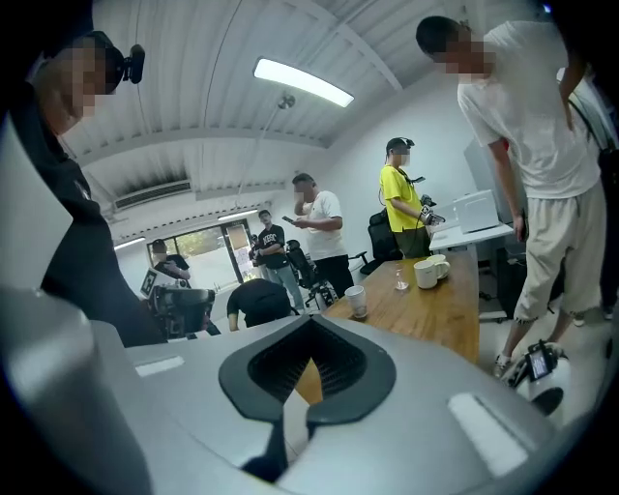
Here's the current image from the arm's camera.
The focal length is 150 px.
Q: how much further is the spot at pixel (x=356, y=151) than the spot at pixel (x=396, y=167) from the cam
(Unit: m) Digits only.
A: 1.11
Q: What depth would a depth sensor at the camera report for the paper cup seen at (x=357, y=301)? (Unit: m) Digits only.
A: 0.50
Q: Let me know the depth of the spot at pixel (x=312, y=129). (Unit: m) Digits only.
A: 2.22
Q: Say how far the spot at pixel (x=339, y=254) is from the paper cup seen at (x=357, y=301). (Unit: m) Digits only.
A: 0.70
Q: i need the depth for the spot at pixel (x=232, y=162)
(Unit: m) Digits only.
A: 2.38
